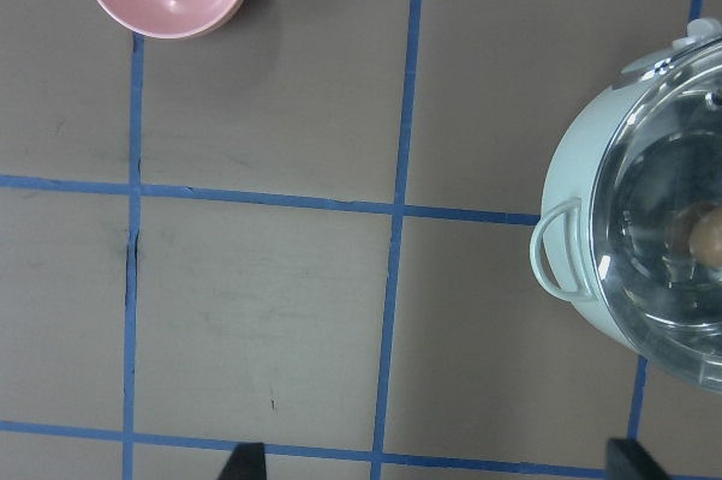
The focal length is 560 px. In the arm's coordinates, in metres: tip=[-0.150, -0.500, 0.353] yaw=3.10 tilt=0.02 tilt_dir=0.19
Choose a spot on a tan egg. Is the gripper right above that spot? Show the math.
Tan egg: pixel (716, 245)
Going straight down, the gripper lands at: (409, 272)
Gap right in the picture ≈ 0.239 m
Gap up in the picture ≈ 0.033 m
Picture right, in the arm's axes = (cos(yaw), sin(yaw)) = (cos(3.10), sin(3.10)) = (-0.999, 0.042)
Picture up, in the arm's axes = (-sin(yaw), cos(yaw)) = (-0.042, -0.999)
Move = gap right × picture right + gap up × picture up = 0.239 × (-0.999, 0.042) + 0.033 × (-0.042, -0.999) = (-0.240, -0.023) m
Target = tip + move = (-0.150, -0.500) + (-0.240, -0.023) = (-0.390, -0.523) m
Distance to move = √((-0.240)² + (-0.023)²) = 0.241 m
Lined up (within 0.02 m)? 0.241 ≥ 0.02, so no
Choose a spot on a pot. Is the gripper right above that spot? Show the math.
Pot: pixel (652, 228)
Going straight down, the gripper lands at: (409, 272)
Gap right in the picture ≈ 0.200 m
Gap up in the picture ≈ 0.044 m
Picture right, in the arm's axes = (cos(yaw), sin(yaw)) = (cos(3.10), sin(3.10)) = (-0.999, 0.042)
Picture up, in the arm's axes = (-sin(yaw), cos(yaw)) = (-0.042, -0.999)
Move = gap right × picture right + gap up × picture up = 0.200 × (-0.999, 0.042) + 0.044 × (-0.042, -0.999) = (-0.202, -0.036) m
Target = tip + move = (-0.150, -0.500) + (-0.202, -0.036) = (-0.352, -0.536) m
Distance to move = √((-0.202)² + (-0.036)²) = 0.205 m
Lined up (within 0.02 m)? 0.205 ≥ 0.02, so no
